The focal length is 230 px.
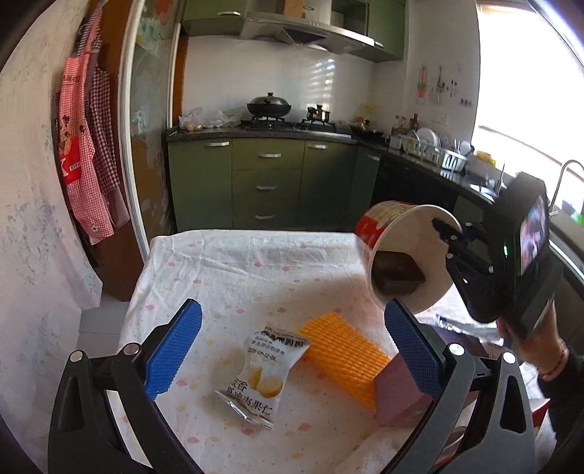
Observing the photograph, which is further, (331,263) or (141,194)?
(141,194)

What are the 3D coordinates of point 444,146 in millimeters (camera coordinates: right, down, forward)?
(1103, -665, 1215)

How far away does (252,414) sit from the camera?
0.144 meters

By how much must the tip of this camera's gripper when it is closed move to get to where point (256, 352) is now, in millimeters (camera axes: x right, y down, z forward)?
(-29, 61, 44)

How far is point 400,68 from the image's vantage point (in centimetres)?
131.8

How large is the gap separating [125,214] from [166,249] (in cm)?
64.0

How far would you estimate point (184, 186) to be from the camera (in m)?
1.280

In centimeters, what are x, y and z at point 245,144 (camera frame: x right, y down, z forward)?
(-26.5, -57.7, 125.8)

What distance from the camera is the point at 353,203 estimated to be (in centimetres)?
158.4

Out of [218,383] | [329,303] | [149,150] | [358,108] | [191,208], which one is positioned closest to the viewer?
[218,383]

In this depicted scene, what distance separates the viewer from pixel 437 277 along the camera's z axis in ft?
0.813

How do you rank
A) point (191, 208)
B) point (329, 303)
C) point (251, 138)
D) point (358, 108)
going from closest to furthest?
1. point (329, 303)
2. point (251, 138)
3. point (191, 208)
4. point (358, 108)

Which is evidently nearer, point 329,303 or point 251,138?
point 329,303

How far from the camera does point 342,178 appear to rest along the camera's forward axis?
154.7cm

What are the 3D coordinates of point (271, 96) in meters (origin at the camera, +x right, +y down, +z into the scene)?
(-0.131, -1.016, 1.346)

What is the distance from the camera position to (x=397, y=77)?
1.389 m

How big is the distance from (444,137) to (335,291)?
1603mm

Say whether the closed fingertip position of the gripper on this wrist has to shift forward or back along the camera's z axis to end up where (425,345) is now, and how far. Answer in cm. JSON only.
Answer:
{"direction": "back", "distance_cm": 6.3}

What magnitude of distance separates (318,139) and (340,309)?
4.346ft

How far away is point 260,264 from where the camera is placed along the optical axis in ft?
1.041

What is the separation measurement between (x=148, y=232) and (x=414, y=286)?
40.84 inches

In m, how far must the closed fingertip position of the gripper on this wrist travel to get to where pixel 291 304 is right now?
0.148

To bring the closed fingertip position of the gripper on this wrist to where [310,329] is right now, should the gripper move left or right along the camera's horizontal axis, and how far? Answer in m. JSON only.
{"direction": "right", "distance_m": 0.021}

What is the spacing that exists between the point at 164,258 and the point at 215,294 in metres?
0.100

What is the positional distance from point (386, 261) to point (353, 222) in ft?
4.512

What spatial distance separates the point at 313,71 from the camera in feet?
4.927

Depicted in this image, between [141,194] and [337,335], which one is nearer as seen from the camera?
[337,335]
